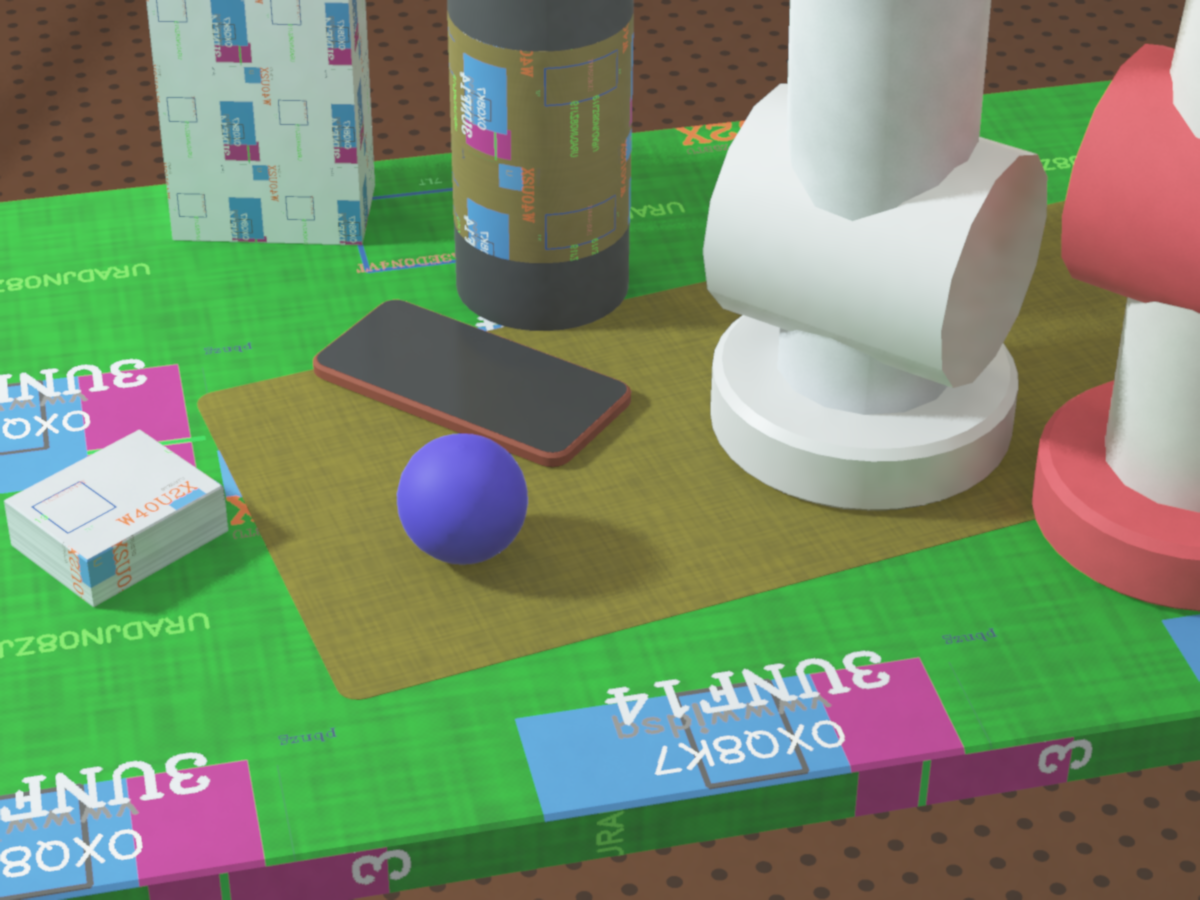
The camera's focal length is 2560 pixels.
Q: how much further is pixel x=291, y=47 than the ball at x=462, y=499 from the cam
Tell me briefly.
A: From the viewpoint, pixel x=291, y=47 is farther than the ball at x=462, y=499 by approximately 177 mm.
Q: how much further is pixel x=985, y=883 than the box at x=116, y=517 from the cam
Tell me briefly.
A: From the viewpoint, pixel x=985, y=883 is farther than the box at x=116, y=517 by approximately 1150 mm.
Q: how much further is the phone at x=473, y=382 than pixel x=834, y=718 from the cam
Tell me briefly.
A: From the viewpoint, the phone at x=473, y=382 is farther than pixel x=834, y=718 by approximately 173 mm.
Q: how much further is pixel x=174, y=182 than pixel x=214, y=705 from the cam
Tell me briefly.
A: From the viewpoint, pixel x=174, y=182 is farther than pixel x=214, y=705 by approximately 262 mm.
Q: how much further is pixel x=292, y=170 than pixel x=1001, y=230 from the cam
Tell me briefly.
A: From the viewpoint, pixel x=292, y=170 is farther than pixel x=1001, y=230 by approximately 195 mm.
